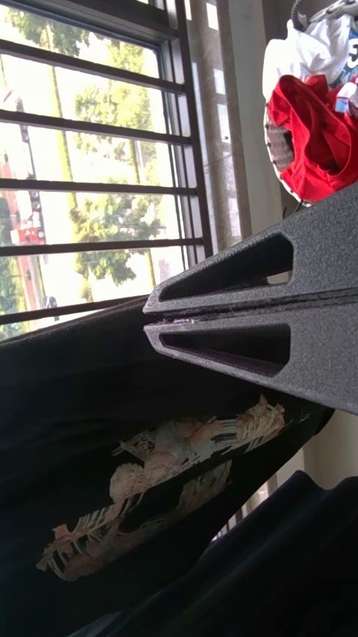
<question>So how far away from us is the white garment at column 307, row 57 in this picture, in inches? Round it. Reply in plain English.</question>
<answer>Seen from the camera, the white garment at column 307, row 57 lies at a depth of 36in.</answer>
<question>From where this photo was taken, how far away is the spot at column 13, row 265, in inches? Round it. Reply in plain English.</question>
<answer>From the lens, the spot at column 13, row 265 is about 35in away.</answer>
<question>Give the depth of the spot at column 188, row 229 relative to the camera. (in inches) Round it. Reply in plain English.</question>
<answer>The spot at column 188, row 229 lies at roughly 48in from the camera.</answer>
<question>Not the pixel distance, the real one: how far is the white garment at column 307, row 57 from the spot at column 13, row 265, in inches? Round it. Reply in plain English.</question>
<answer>The 3D distance between the white garment at column 307, row 57 and the spot at column 13, row 265 comes to 28in.</answer>
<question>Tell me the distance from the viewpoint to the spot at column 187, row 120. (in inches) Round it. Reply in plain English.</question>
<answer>The spot at column 187, row 120 has a depth from the camera of 47in.</answer>
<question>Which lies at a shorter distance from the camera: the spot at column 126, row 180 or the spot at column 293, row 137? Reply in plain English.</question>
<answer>Out of the spot at column 126, row 180 and the spot at column 293, row 137, closest to the camera is the spot at column 293, row 137.</answer>
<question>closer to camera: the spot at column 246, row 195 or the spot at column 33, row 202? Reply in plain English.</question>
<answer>When the spot at column 246, row 195 and the spot at column 33, row 202 are compared by distance to the camera, the closer is the spot at column 33, row 202.</answer>
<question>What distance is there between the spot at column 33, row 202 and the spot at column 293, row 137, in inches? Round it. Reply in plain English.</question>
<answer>The direct distance between the spot at column 33, row 202 and the spot at column 293, row 137 works out to 21in.</answer>
